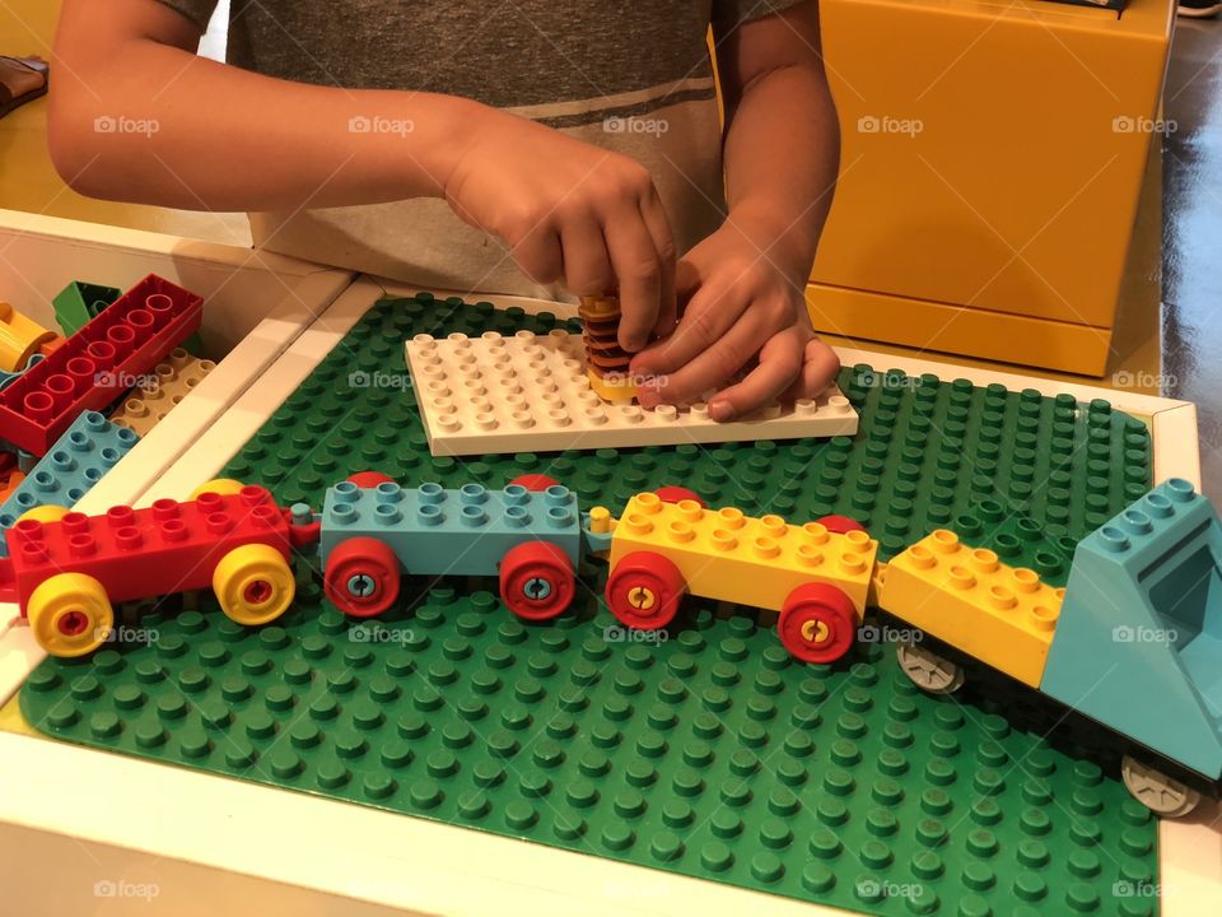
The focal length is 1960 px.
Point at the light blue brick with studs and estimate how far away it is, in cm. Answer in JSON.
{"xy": [452, 522], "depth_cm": 71.8}
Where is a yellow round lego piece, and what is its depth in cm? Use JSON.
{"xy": [70, 614], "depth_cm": 68.2}
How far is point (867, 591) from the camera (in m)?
0.707
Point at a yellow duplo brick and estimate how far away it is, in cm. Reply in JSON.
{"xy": [745, 552], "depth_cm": 71.1}
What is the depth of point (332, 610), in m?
0.715
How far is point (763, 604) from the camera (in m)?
0.715
